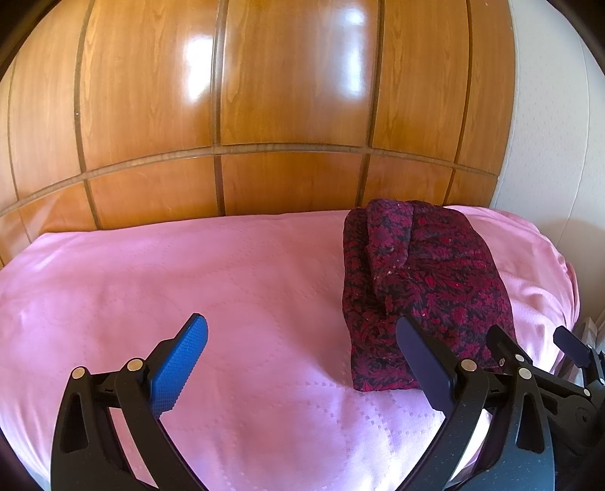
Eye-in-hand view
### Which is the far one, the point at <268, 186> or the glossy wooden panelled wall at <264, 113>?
The point at <268, 186>

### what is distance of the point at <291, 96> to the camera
44 cm

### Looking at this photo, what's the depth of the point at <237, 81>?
39 cm

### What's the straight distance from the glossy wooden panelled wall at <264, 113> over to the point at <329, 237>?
31 cm

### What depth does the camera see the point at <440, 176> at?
65 cm

